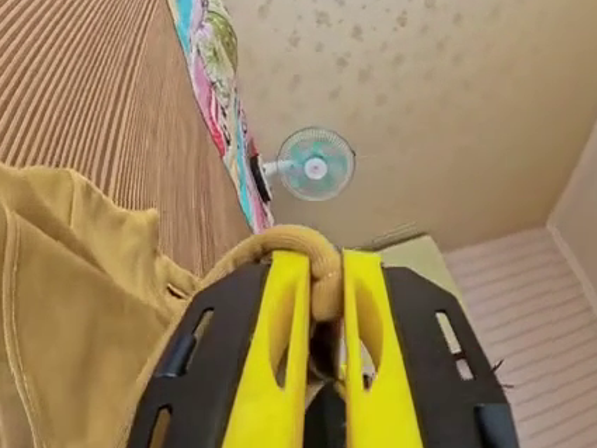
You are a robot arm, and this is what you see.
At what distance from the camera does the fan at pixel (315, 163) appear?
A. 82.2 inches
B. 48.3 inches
A
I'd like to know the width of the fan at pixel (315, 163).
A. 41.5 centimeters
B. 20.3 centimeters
A
